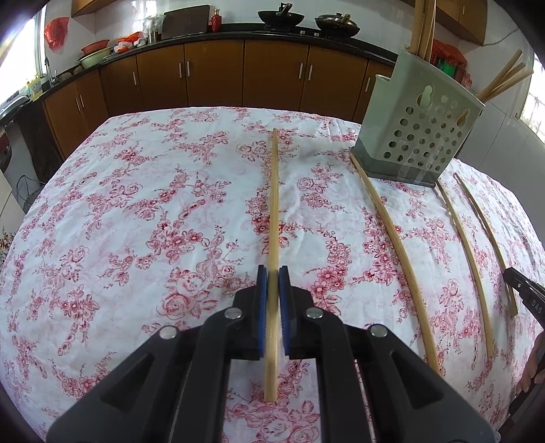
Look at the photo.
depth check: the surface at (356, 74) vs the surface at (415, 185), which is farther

surface at (356, 74)

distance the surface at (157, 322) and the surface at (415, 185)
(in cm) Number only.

29.5

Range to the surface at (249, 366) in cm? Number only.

9.4

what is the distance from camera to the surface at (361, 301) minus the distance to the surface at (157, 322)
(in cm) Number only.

2.2

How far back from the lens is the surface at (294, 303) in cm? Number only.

8.3

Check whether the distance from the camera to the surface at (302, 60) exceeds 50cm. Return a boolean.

True

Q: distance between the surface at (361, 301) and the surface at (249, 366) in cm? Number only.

8.2

